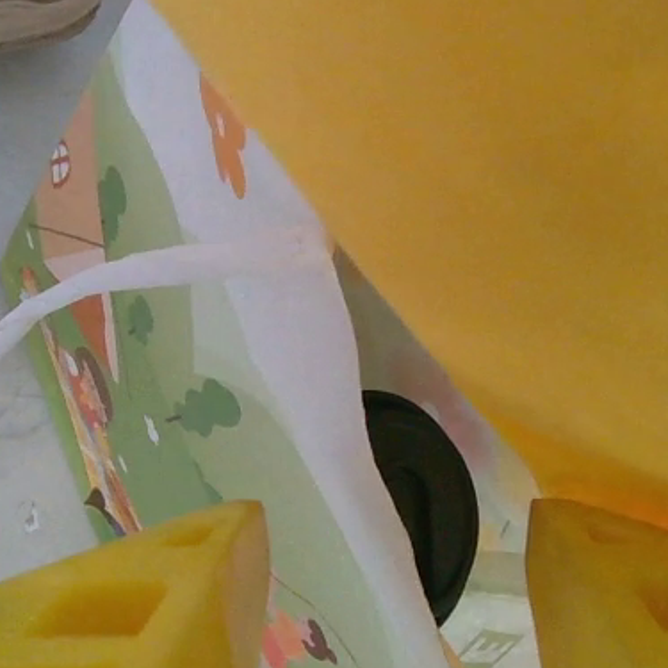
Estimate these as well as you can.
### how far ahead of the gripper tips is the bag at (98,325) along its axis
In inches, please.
4.6

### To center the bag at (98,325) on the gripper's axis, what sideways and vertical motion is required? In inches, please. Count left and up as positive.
3.5, -1.4

